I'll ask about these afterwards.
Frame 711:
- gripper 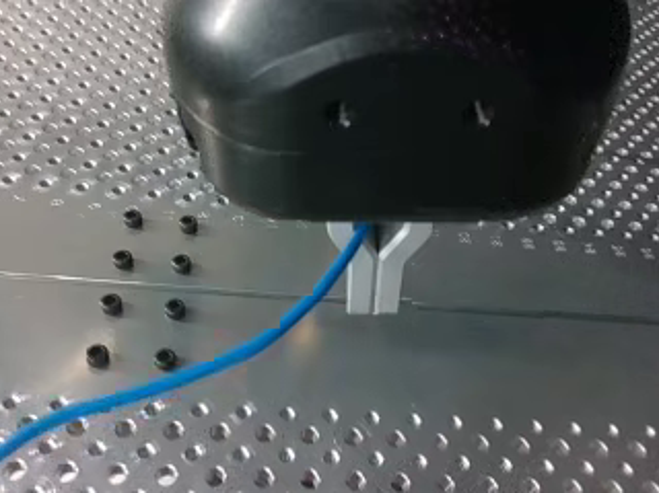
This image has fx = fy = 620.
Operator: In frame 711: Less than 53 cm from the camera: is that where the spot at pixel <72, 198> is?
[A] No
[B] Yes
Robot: B
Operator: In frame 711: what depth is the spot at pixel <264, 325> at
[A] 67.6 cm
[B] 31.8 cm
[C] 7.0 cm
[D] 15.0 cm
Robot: B
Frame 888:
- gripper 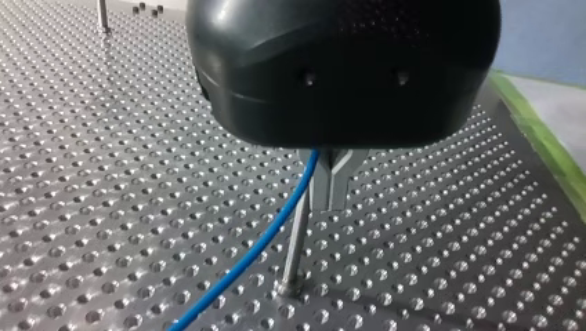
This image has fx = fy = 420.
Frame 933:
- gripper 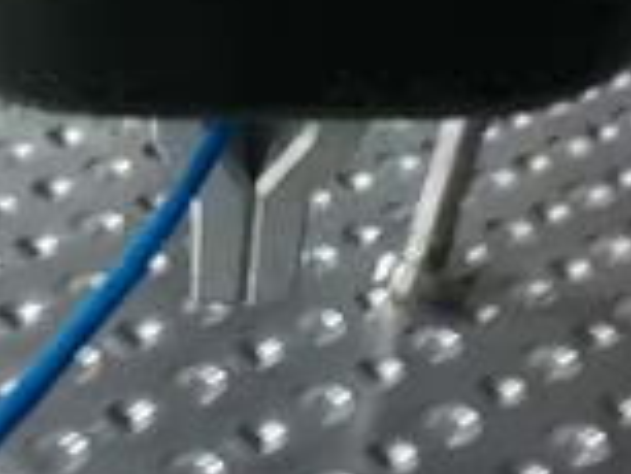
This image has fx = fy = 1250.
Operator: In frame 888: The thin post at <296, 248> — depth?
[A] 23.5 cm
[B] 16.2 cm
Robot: A
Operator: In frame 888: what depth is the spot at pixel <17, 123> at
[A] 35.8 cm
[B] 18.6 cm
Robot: A
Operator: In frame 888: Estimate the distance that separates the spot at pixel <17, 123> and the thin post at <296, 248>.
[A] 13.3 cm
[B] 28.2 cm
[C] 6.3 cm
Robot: B
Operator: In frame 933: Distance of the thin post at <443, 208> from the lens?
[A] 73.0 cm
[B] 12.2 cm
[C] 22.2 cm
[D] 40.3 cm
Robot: C
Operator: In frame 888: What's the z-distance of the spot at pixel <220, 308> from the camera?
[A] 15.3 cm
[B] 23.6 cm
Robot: B
